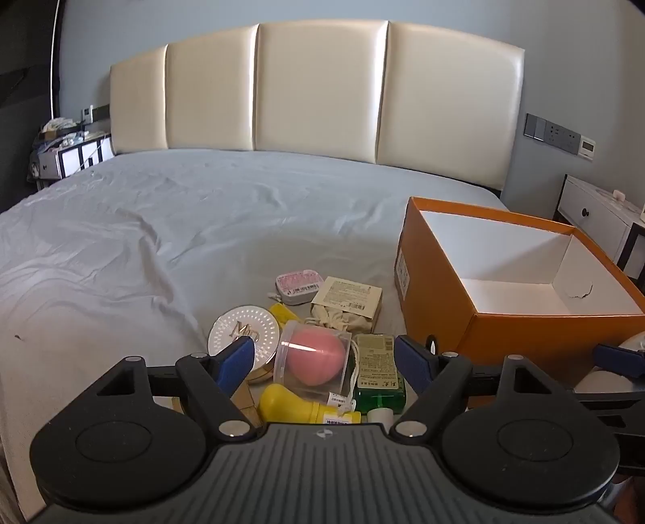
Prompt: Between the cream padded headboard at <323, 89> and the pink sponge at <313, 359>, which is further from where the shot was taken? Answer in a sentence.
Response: Of the pair the pink sponge at <313, 359> and the cream padded headboard at <323, 89>, the one farther out is the cream padded headboard.

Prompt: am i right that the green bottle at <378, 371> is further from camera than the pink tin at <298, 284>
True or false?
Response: false

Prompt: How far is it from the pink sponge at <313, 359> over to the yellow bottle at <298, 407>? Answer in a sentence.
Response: The pink sponge at <313, 359> and the yellow bottle at <298, 407> sit about 44 mm from each other.

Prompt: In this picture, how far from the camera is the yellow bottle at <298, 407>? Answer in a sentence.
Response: The distance between the camera and the yellow bottle at <298, 407> comes out to 217 mm.

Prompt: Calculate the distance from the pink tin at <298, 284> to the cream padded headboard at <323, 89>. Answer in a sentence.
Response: From the pink tin at <298, 284> to the cream padded headboard at <323, 89> it is 843 mm.

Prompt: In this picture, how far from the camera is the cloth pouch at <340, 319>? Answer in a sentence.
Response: The range from the camera to the cloth pouch at <340, 319> is 307 mm.

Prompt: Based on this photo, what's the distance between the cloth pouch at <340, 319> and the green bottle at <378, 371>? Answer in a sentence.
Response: The segment joining the cloth pouch at <340, 319> and the green bottle at <378, 371> has a length of 73 mm.

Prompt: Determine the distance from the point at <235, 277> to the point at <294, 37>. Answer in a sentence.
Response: The vector from the point at <235, 277> to the point at <294, 37> has a length of 948 mm.

